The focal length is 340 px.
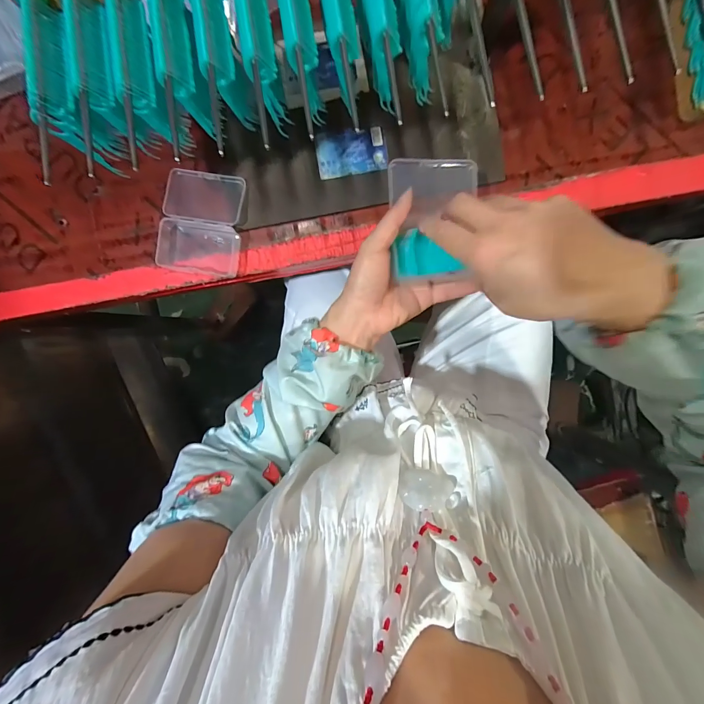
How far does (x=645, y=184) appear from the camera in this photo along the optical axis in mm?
364

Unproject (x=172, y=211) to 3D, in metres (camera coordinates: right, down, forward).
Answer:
(-0.199, -0.155, 0.372)

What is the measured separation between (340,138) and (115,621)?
0.42m

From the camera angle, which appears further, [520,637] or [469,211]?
[469,211]

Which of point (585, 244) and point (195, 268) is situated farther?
point (195, 268)

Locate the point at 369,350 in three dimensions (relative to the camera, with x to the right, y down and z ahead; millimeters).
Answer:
(17, -1, 334)

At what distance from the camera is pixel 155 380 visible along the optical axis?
102.1cm

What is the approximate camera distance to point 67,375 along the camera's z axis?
0.70m

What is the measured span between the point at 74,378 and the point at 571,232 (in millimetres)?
896

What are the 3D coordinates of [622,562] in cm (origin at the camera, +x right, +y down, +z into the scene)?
(15.3, 11.9, 18.9)

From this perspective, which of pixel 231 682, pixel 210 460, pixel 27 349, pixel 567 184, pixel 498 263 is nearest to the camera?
pixel 231 682

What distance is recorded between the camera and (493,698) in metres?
0.14

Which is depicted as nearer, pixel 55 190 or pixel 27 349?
pixel 55 190

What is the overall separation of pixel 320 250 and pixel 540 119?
0.898ft

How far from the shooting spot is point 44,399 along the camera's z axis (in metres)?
0.64

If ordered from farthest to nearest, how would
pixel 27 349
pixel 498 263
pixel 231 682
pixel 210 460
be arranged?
pixel 27 349
pixel 210 460
pixel 498 263
pixel 231 682

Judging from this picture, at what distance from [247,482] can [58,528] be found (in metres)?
0.52

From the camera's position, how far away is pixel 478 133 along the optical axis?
1.168 feet

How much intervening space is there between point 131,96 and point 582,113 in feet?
1.40

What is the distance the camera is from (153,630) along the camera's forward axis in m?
0.16

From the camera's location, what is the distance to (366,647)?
151mm

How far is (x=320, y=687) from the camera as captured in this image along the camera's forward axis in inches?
5.39

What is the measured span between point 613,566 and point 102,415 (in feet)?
2.92
